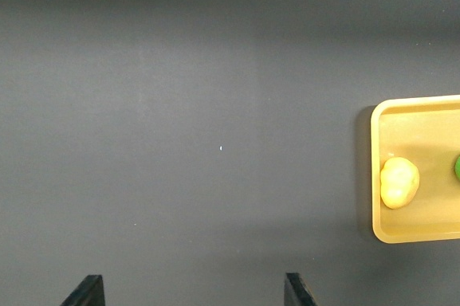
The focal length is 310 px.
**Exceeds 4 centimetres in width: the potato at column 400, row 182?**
yes

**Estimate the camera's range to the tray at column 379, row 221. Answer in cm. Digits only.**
57.0

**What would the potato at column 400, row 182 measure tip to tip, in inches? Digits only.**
3.5

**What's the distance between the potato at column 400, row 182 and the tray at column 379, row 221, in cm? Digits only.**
8.2

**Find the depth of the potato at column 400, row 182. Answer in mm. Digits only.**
534

